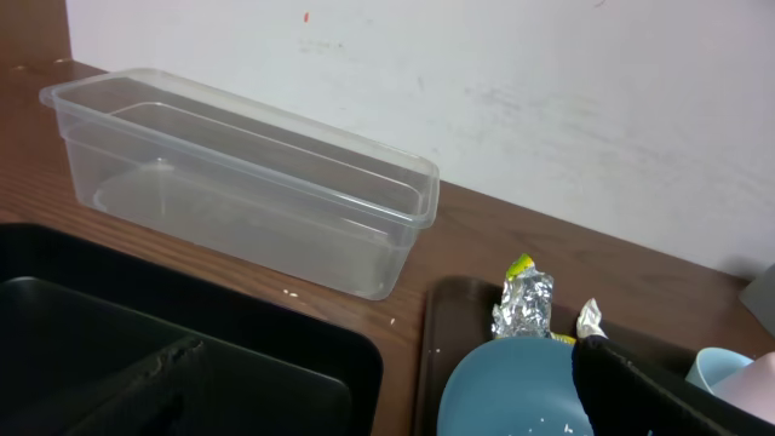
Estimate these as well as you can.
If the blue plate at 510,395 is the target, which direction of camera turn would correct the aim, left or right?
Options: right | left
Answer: right
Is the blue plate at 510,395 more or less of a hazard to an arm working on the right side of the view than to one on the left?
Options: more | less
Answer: more
